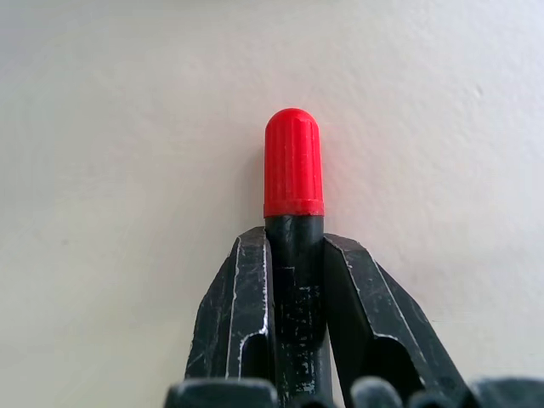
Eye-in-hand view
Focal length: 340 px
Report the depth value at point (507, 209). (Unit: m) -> 0.107
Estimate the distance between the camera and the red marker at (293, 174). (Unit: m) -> 0.092
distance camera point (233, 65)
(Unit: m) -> 0.116
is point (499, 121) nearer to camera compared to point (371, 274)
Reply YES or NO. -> NO
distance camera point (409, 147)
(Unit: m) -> 0.109
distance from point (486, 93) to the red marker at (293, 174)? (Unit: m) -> 0.077
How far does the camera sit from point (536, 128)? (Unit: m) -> 0.112
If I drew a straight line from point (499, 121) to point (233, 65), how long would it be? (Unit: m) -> 0.092
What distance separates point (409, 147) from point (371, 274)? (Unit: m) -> 0.055
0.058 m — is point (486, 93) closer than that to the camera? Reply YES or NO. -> NO
